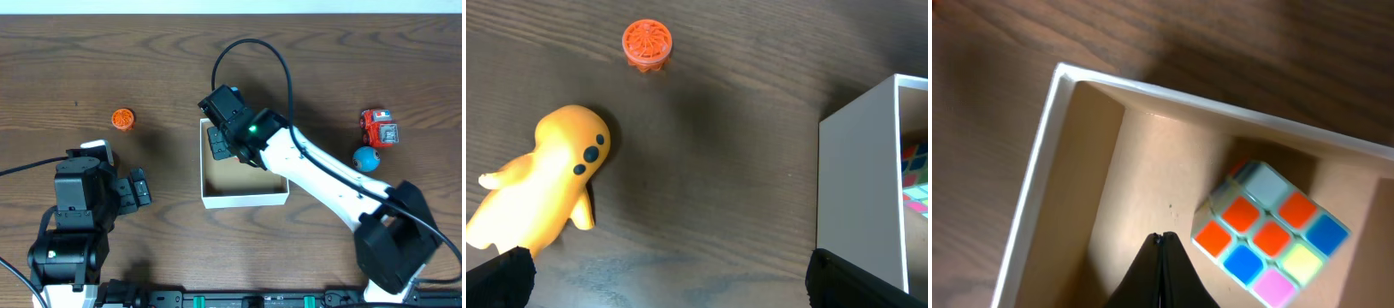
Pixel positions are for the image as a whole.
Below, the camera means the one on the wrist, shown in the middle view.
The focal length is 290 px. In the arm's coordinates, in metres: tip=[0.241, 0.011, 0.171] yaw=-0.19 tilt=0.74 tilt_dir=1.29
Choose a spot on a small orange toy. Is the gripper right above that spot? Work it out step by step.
Small orange toy: at (645, 44)
Going straight down, the gripper lands at: (648, 250)
Gap right in the picture ≈ -0.009 m
Gap up in the picture ≈ 0.203 m
Picture right, in the arm's axes = (cos(yaw), sin(yaw)) = (cos(-0.19), sin(-0.19)) = (0.982, -0.189)
Picture up, in the arm's axes = (-sin(yaw), cos(yaw)) = (0.189, 0.982)
Move = gap right × picture right + gap up × picture up = -0.009 × (0.982, -0.189) + 0.203 × (0.189, 0.982) = (0.030, 0.201) m
New position = tip + move = (0.241, 0.011) + (0.030, 0.201) = (0.271, 0.212) m
Length of the move = √(0.030² + 0.201²) = 0.203 m
Lined up (within 0.02 m)? 0.203 ≥ 0.02, so no
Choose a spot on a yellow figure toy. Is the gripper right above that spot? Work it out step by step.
Yellow figure toy: at (548, 182)
Going straight down, the gripper lands at: (648, 250)
Gap right in the picture ≈ -0.080 m
Gap up in the picture ≈ 0.050 m
Picture right, in the arm's axes = (cos(yaw), sin(yaw)) = (cos(-0.19), sin(-0.19)) = (0.982, -0.189)
Picture up, in the arm's axes = (-sin(yaw), cos(yaw)) = (0.189, 0.982)
Move = gap right × picture right + gap up × picture up = -0.080 × (0.982, -0.189) + 0.050 × (0.189, 0.982) = (-0.069, 0.064) m
New position = tip + move = (0.241, 0.011) + (-0.069, 0.064) = (0.172, 0.075) m
Length of the move = √((-0.069)² + 0.064²) = 0.094 m
Lined up (within 0.02 m)? 0.094 ≥ 0.02, so no
